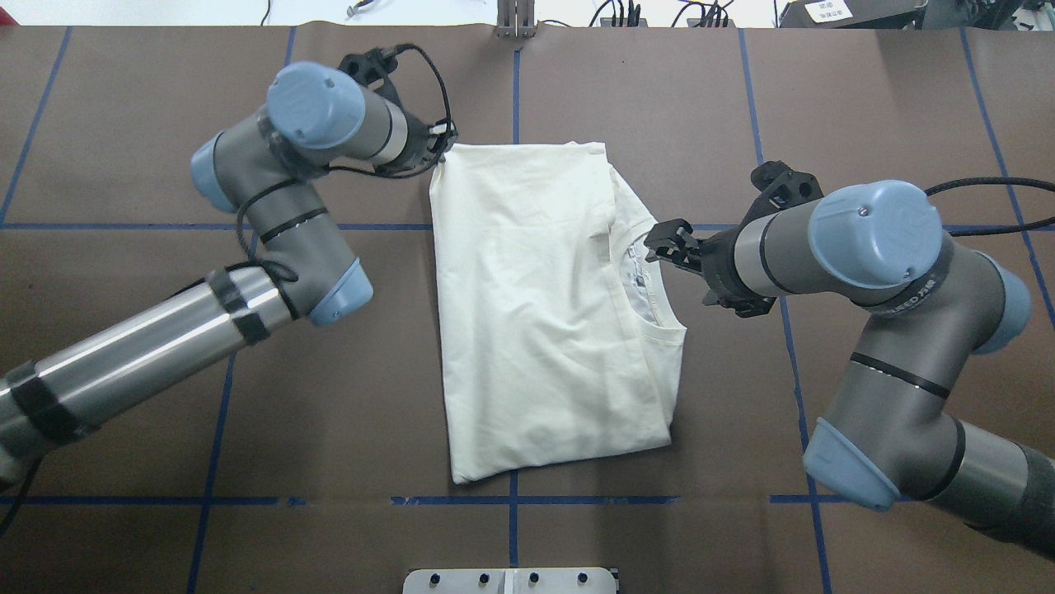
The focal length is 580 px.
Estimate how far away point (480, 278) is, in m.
0.848
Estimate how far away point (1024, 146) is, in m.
0.961
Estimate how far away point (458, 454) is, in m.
0.762
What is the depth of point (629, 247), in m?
0.882
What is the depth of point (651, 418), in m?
0.794
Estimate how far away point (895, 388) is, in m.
0.447
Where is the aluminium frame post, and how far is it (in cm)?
(515, 18), 98.7 cm
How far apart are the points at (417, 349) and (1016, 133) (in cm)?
105.5
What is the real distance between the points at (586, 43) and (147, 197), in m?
0.773
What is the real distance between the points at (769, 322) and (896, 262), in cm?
47.6
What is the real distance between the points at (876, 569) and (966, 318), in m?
0.462
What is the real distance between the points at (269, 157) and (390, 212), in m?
0.344
